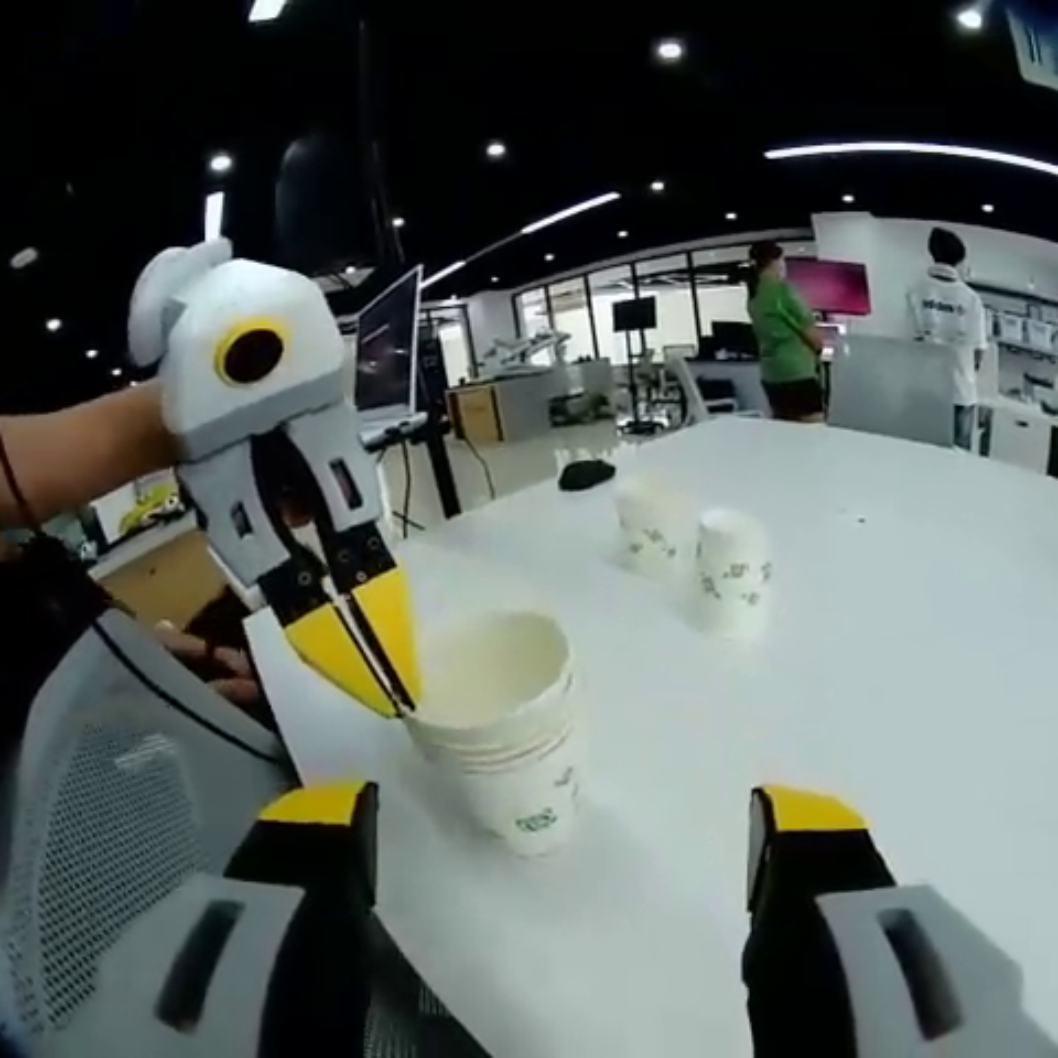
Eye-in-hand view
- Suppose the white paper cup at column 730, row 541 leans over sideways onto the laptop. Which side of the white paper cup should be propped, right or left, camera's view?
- Left
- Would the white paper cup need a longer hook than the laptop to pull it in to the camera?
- No
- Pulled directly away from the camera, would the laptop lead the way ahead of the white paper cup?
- Yes
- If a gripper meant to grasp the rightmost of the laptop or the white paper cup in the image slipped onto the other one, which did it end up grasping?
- The laptop
